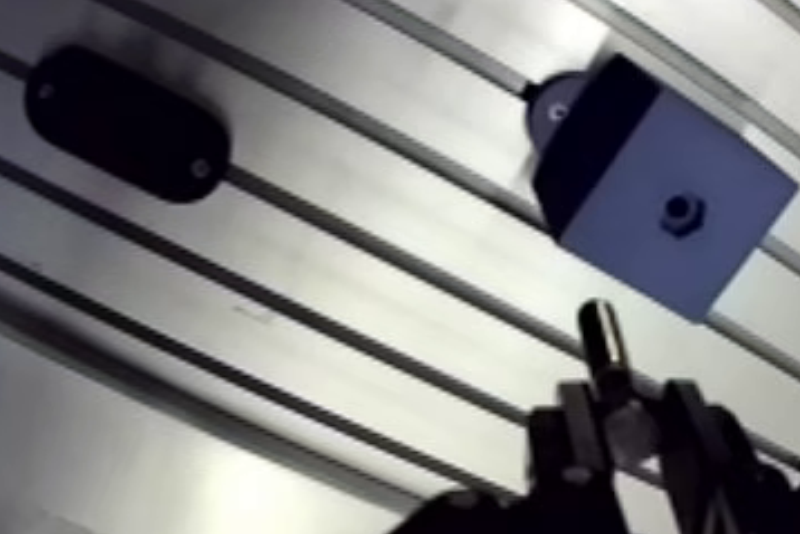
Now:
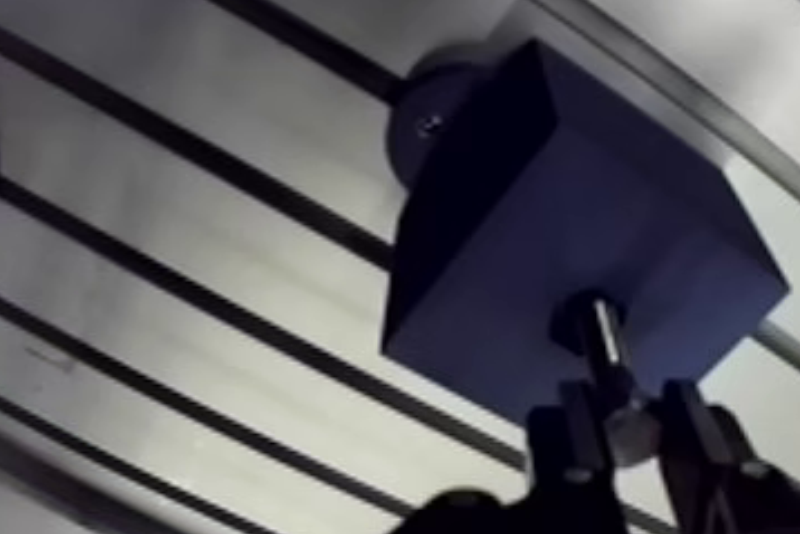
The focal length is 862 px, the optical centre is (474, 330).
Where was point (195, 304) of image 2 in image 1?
[378, 258]
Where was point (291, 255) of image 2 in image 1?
[454, 214]
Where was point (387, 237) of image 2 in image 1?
[524, 194]
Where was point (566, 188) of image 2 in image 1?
[666, 127]
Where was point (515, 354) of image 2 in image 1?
[638, 239]
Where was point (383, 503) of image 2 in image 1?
[510, 418]
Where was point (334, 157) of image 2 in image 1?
[485, 138]
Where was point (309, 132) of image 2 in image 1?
[470, 123]
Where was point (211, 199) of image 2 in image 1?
[397, 175]
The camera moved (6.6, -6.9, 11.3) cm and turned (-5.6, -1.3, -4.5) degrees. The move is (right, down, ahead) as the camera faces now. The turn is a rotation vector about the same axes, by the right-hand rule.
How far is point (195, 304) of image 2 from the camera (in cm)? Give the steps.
Match in image 1: (378, 258)
Lens distortion: too large to triangulate
Depth by eye ≈ 29.0 cm
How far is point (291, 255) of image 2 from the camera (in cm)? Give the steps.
Match in image 1: (454, 214)
Lens distortion: small
Without the rotation = (454, 214) rotated by (5.6, 1.3, 4.5) degrees = (486, 126)
Parallax in x = 486 - 291 = 195 px
Pixels from centre = 486 - 474 = 12 px
Depth = (focal length · move right - pixels from centre · move ahead) / parallax = (862 · 6.6 - 12 · 11.3) / 195 = (5689.2 - 135.6) / 195 = 5553.6 / 195 = 28.5 cm
